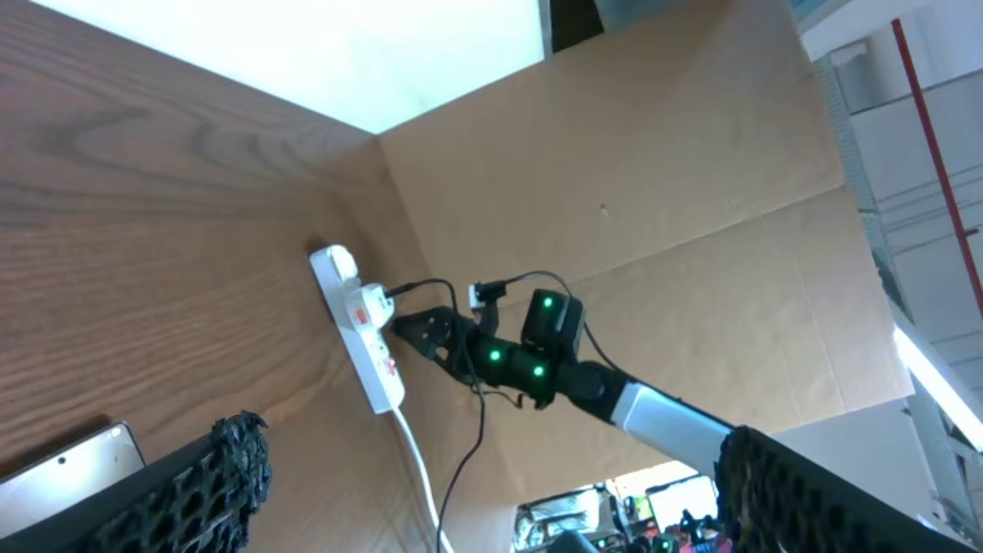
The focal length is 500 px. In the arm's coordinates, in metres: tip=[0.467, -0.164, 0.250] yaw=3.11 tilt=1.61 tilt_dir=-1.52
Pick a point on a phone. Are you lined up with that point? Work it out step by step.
Phone: at (97, 461)
Going straight down, the gripper lands: left of the image
Offset right in the image ≈ 0.025 m
Offset up in the image ≈ 0.136 m
Image right, in the arm's axes = (cos(yaw), sin(yaw)) = (cos(3.11), sin(3.11)) = (-1.000, 0.032)
Image up, in the arm's axes = (-sin(yaw), cos(yaw)) = (-0.032, -1.000)
Move = offset right * image right + offset up * image up = 0.025 * (-1.000, 0.032) + 0.136 * (-0.032, -1.000) = (-0.029, -0.135) m
New position = tip + move = (0.467, -0.164) + (-0.029, -0.135) = (0.438, -0.299) m
Distance to move = sqrt((-0.029)^2 + (-0.135)^2) = 0.138 m
Lined up (within 0.02 m)? 0.138 >= 0.02, so no
